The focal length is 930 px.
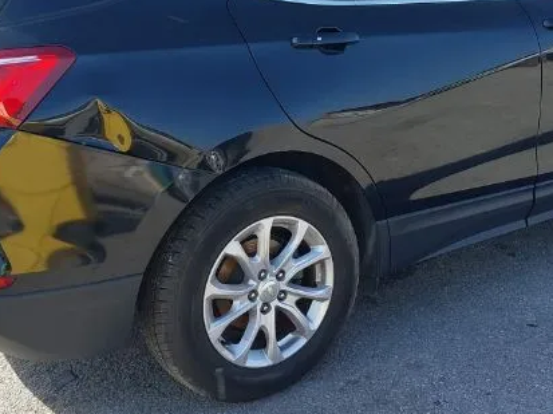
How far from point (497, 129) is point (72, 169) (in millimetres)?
1728

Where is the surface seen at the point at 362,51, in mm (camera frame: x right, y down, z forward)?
(298, -541, 3204)

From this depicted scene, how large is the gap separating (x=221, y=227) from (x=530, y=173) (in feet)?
4.95

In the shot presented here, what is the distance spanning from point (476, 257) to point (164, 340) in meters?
1.96

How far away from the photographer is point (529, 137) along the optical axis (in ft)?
12.3

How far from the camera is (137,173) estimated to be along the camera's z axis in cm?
281

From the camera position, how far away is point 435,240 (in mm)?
3639

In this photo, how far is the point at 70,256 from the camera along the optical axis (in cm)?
280

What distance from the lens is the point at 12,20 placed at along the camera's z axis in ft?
8.79

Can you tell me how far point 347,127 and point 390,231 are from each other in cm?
50

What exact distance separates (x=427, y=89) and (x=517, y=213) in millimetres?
818

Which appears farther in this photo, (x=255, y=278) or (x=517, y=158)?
(x=517, y=158)

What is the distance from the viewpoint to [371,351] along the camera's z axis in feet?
11.8

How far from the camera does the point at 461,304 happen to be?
3955 mm

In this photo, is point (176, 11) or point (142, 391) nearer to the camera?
point (176, 11)

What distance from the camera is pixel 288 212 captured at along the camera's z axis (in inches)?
123

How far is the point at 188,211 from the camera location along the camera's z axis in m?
2.97

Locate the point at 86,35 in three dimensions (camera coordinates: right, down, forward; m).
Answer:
(-0.56, -0.50, 2.73)

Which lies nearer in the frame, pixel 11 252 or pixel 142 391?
pixel 11 252

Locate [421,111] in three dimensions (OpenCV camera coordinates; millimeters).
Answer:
(529, -347, 3370)

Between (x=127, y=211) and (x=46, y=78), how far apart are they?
1.51ft
